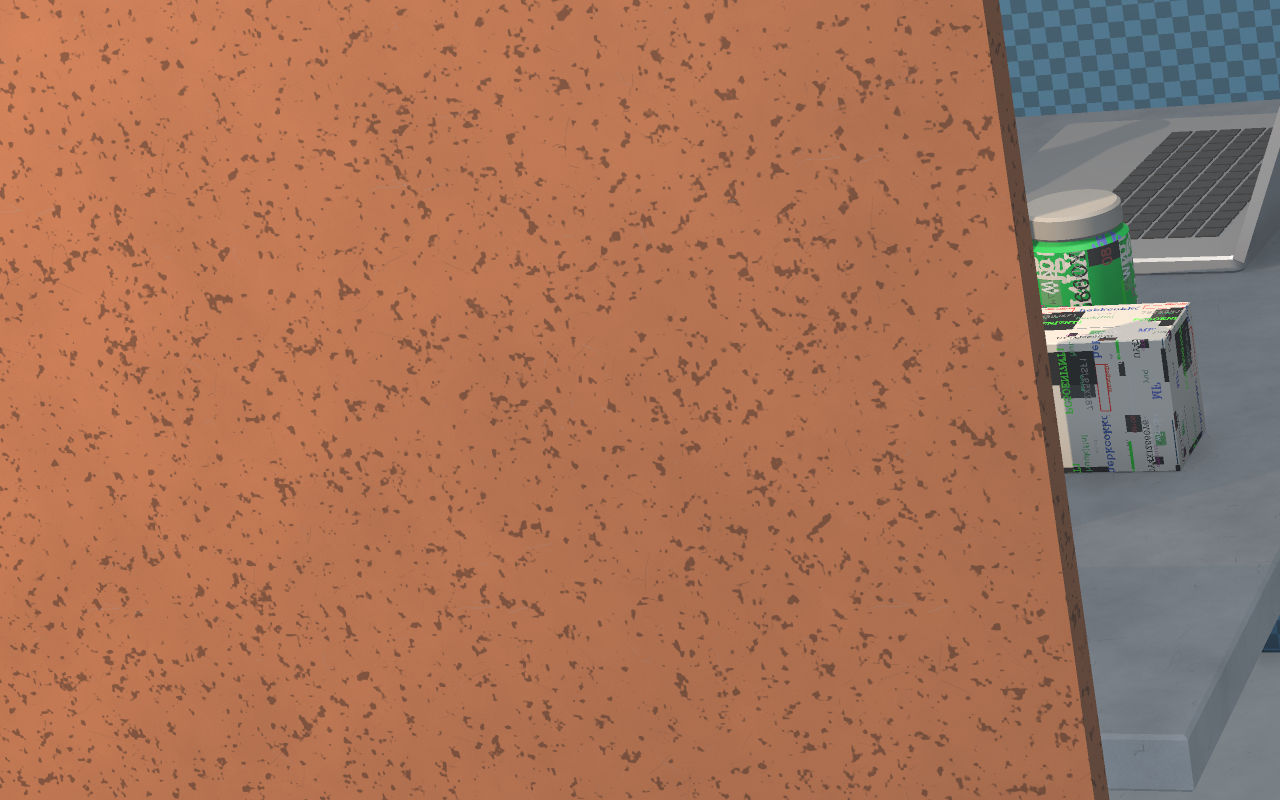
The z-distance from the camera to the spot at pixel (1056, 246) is 1.86 m.
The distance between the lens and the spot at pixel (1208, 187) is 2.29 m.
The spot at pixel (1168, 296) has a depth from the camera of 2.11 m.
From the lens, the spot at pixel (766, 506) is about 1.32 m away.
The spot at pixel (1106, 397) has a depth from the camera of 1.81 m.
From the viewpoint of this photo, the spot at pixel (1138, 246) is 2.18 m away.
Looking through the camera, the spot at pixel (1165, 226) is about 2.21 m away.
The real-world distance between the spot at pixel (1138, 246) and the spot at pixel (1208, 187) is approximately 0.13 m.
